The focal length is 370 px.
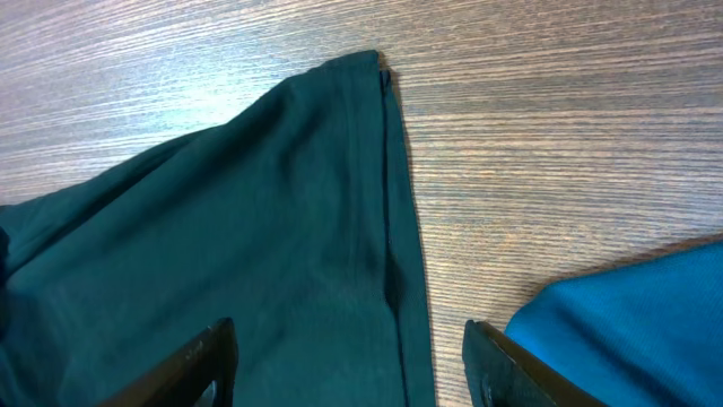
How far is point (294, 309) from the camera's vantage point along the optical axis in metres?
0.208

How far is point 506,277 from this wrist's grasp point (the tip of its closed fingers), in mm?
98

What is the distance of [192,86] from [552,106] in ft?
0.651

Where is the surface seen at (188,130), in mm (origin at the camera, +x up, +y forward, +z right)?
(45, 227, -106)

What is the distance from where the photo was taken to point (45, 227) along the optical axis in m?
0.278

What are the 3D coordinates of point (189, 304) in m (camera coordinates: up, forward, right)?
(-0.067, 0.237, -0.110)

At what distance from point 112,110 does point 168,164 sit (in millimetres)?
73

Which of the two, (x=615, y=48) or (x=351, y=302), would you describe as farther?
(x=351, y=302)

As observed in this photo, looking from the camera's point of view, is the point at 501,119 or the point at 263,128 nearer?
the point at 501,119

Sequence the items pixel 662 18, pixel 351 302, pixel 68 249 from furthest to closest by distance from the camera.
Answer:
pixel 68 249 > pixel 351 302 > pixel 662 18

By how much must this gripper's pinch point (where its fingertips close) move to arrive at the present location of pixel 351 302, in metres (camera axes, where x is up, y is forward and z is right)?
(-0.018, 0.099, -0.003)

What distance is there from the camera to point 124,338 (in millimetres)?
262

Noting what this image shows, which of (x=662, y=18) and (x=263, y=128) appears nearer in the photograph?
(x=662, y=18)

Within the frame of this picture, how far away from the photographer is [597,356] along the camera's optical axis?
145 mm

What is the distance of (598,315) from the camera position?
0.484 ft

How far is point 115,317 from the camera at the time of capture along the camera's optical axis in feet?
0.865

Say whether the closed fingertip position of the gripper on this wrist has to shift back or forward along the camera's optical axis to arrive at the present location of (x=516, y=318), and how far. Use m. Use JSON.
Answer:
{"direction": "forward", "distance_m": 0.061}

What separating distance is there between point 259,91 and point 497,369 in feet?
0.603

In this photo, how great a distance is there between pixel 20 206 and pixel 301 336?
26.6 cm

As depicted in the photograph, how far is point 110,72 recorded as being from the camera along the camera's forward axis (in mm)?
249

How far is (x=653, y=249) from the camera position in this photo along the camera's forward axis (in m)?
0.145

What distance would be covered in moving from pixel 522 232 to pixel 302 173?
0.372 ft

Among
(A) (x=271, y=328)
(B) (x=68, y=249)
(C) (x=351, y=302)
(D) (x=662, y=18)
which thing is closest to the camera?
(D) (x=662, y=18)

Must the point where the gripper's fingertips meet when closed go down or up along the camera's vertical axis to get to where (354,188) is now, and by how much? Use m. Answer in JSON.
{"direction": "up", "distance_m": 0.042}

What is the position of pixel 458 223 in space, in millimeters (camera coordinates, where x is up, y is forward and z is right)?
(-10, 172, 47)

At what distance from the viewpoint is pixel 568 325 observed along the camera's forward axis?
14.9 cm

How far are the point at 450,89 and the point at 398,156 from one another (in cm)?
3.9
